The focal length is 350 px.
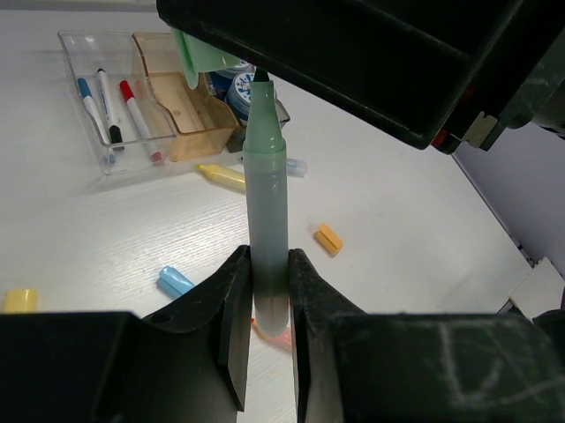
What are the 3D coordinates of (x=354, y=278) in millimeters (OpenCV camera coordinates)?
(98, 87, 488)

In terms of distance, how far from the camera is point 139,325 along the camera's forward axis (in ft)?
0.114

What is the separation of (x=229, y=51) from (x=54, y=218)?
35.1 centimetres

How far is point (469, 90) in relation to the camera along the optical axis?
0.092 m

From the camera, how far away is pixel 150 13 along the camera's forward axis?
54.6 cm

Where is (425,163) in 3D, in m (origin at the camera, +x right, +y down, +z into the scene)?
(0.281, -0.106, 0.690)

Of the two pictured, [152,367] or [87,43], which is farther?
[87,43]

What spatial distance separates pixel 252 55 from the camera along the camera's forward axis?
0.090 meters

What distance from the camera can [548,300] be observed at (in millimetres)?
658

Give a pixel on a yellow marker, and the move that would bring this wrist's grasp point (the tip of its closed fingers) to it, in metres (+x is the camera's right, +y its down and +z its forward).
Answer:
[221, 174], offset (-0.078, -0.072, 0.304)

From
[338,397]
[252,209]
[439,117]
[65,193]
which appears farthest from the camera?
[65,193]

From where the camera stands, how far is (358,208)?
0.552 meters

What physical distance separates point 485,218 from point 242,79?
1.823 feet

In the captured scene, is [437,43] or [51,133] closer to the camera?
[437,43]

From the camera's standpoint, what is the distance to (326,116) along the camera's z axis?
0.621 m

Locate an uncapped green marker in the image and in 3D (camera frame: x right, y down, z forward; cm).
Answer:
(267, 194), at (-0.6, -0.7, 11.5)

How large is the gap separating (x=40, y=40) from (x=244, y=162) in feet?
1.614

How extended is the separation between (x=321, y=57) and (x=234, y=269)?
6.8 centimetres

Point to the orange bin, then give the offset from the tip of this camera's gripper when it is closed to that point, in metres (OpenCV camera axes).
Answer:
(190, 118), offset (-0.126, -0.153, 0.330)

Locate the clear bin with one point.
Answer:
[71,53]

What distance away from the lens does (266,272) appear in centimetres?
12.7
